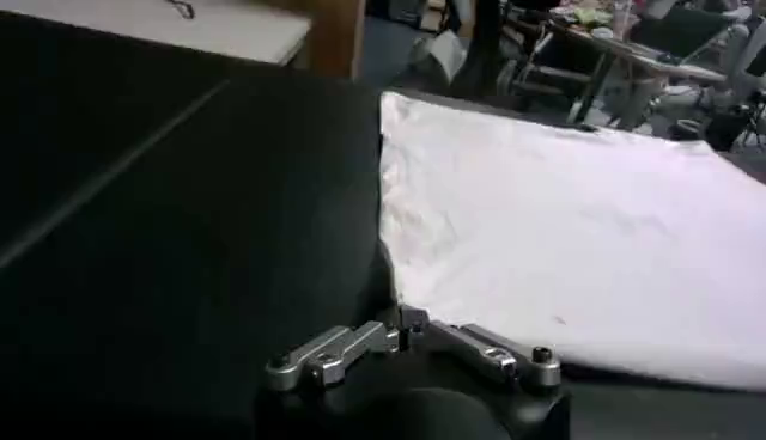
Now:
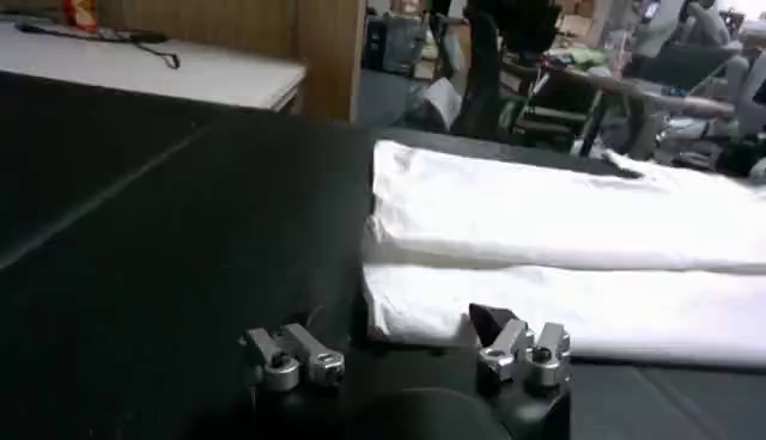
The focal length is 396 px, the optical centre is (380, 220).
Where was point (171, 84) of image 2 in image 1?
[185, 34]
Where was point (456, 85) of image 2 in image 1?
[462, 38]
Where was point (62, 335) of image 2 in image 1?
[153, 229]
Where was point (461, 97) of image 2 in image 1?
[465, 51]
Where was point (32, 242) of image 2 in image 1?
[115, 168]
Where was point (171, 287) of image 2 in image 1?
[220, 204]
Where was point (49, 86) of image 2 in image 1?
[85, 35]
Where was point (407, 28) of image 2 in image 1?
out of view
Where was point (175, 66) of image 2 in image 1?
[189, 16]
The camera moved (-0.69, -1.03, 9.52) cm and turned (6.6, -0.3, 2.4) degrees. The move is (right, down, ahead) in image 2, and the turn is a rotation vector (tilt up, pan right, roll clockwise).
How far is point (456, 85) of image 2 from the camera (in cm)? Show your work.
Same point in image 1: (462, 38)
Lens distortion: small
Without the rotation = (462, 38) rotated by (-6.6, 0.3, -2.4) degrees = (454, 87)
Shift in x = 454 − 456 = -2 px, too small to triangulate
Estimated depth ≈ 348.3 cm
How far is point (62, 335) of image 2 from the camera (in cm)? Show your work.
Same point in image 1: (153, 229)
Lens distortion: small
Without the rotation = (153, 229) rotated by (-6.6, 0.3, -2.4) degrees = (155, 284)
Shift in x = 155 − 62 = 93 px
Pixels from centre = 155 − 380 = -225 px
Depth = (focal length × move right − pixels from centre × move ahead) ÷ shift = (396 × (-0.69) − (-225) × 9.52) ÷ 93 = (-273.24 − (-2142)) ÷ 93 = 1868.76 ÷ 93 = 20.1 cm
